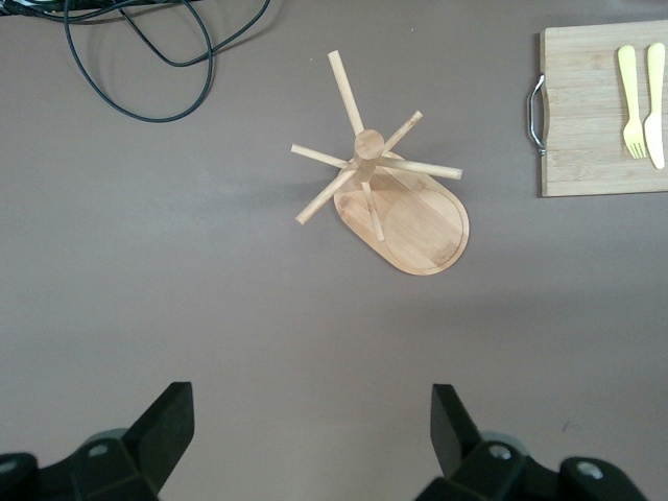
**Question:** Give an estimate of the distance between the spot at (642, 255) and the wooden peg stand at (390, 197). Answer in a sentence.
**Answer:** As the crow flies, the spot at (642, 255) to the wooden peg stand at (390, 197) is 393 millimetres.

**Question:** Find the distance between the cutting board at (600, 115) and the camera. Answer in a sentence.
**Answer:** In this image, the depth of the cutting board at (600, 115) is roughly 579 millimetres.

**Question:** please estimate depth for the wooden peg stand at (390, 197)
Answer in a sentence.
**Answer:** The camera sees the wooden peg stand at (390, 197) at a depth of 605 millimetres.

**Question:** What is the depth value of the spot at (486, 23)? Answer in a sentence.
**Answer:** Seen from the camera, the spot at (486, 23) lies at a depth of 593 millimetres.

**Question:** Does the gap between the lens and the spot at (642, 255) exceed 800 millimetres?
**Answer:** no

